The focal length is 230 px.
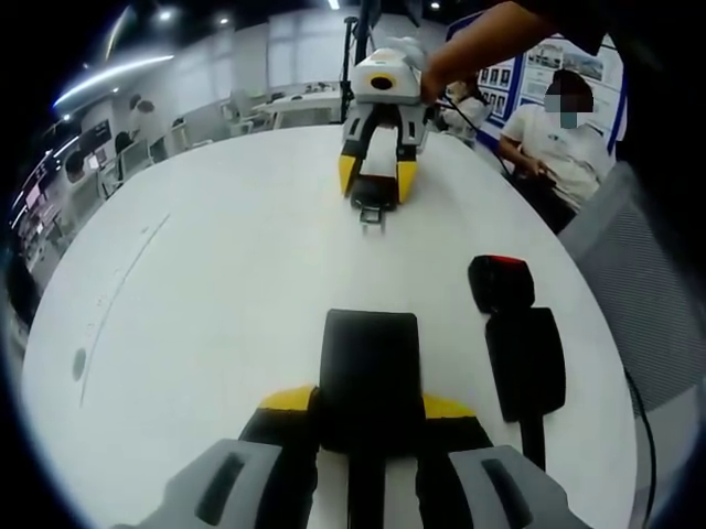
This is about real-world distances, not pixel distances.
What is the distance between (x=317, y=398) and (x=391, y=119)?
1.055 ft

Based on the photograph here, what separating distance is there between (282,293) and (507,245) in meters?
0.23

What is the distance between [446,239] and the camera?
0.22 meters

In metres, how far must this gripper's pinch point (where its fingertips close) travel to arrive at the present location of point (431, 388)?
0.04

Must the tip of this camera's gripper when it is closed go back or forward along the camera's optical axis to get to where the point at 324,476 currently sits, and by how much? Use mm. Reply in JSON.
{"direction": "back", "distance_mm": 25}

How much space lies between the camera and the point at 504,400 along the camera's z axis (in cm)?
11.0

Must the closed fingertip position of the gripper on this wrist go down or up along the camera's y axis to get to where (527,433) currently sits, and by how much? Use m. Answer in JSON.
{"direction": "down", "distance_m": 0.035}

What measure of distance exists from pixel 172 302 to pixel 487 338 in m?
0.26

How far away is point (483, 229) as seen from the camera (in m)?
0.24

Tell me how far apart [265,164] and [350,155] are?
20.7 centimetres

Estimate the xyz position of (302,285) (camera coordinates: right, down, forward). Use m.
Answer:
(-0.047, 0.001, 0.175)

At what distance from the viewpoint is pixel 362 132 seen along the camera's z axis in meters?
0.24

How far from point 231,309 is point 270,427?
0.372 feet

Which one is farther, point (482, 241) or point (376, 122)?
point (376, 122)

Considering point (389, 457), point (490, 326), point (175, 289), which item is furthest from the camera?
point (175, 289)

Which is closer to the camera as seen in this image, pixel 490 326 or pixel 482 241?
pixel 490 326

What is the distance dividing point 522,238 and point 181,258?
39.3 centimetres

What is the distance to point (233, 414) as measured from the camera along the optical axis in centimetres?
10.8

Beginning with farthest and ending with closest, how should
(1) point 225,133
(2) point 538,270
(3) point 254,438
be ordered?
(1) point 225,133 > (2) point 538,270 > (3) point 254,438

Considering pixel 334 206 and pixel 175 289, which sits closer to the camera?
pixel 175 289

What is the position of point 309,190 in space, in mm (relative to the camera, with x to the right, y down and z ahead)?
(-71, -123, 279)

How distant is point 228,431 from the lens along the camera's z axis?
0.330ft

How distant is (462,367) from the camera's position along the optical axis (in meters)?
0.14

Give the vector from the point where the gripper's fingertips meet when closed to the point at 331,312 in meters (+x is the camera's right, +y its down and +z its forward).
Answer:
(-0.020, -0.044, 0.005)

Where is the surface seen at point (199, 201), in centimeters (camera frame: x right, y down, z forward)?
(-25.1, -12.8, 27.4)

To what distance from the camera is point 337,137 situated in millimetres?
476

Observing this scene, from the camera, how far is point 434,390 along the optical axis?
0.413ft
